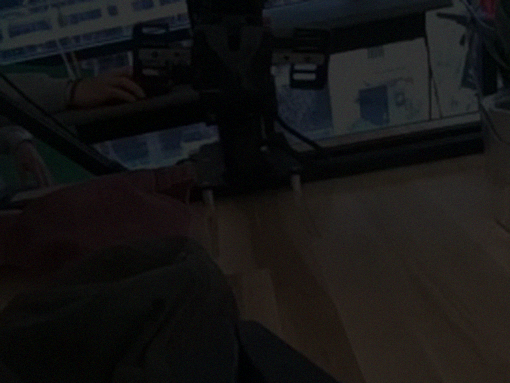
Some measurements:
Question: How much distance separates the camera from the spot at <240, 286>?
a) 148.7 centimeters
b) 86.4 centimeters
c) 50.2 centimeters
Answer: c

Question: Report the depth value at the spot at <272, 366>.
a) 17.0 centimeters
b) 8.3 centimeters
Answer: b

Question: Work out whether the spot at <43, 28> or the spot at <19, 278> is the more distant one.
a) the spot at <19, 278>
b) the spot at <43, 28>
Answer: b

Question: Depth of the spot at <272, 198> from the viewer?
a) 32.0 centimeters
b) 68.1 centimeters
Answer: b

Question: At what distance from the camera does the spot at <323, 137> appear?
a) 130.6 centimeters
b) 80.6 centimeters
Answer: b

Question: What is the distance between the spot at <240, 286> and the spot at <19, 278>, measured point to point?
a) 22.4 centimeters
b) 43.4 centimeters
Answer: a

